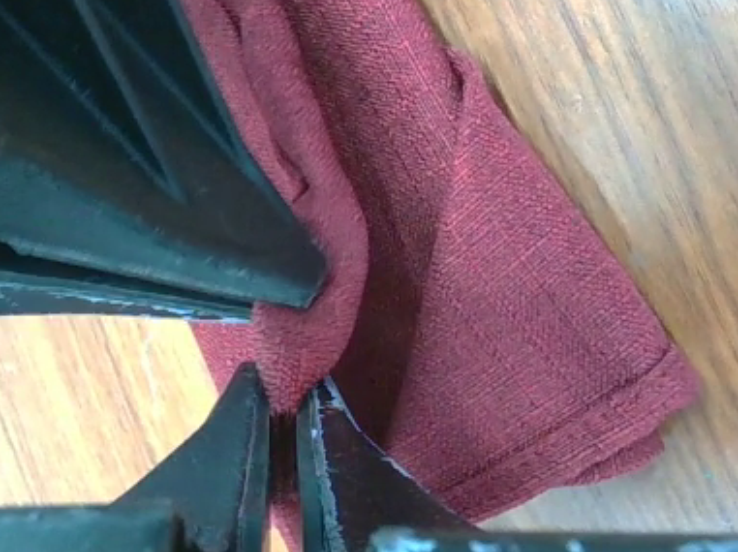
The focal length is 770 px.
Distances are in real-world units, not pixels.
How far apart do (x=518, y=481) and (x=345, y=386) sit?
0.042 m

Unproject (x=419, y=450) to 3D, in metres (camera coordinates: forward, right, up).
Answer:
(0.164, 0.010, -0.037)

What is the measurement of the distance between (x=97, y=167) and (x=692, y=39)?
0.355 feet

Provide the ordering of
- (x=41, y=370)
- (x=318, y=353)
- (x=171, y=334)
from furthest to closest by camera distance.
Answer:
(x=41, y=370) > (x=171, y=334) > (x=318, y=353)

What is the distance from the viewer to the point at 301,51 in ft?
0.570

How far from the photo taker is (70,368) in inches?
10.19

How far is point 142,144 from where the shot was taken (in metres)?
0.102

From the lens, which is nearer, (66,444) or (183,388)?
(183,388)

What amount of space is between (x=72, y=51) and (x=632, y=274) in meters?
0.112

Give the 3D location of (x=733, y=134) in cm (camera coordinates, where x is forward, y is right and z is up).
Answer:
(14.3, 6.5, 2.5)

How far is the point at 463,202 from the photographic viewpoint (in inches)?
6.16

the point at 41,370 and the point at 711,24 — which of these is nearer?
the point at 711,24

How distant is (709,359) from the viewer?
152mm

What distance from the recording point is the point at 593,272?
0.152 meters

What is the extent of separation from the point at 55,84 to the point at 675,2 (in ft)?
0.359

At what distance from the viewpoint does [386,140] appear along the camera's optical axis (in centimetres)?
16.7

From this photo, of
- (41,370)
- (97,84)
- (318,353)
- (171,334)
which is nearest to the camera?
(97,84)

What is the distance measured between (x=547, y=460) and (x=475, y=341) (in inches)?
1.06

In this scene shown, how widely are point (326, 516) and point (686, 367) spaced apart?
0.315 feet

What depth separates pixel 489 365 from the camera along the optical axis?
0.518 feet

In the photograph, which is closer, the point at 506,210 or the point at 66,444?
the point at 506,210

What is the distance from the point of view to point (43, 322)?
0.263m

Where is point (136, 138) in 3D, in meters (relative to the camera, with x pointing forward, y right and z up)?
(0.102, -0.032, 0.019)
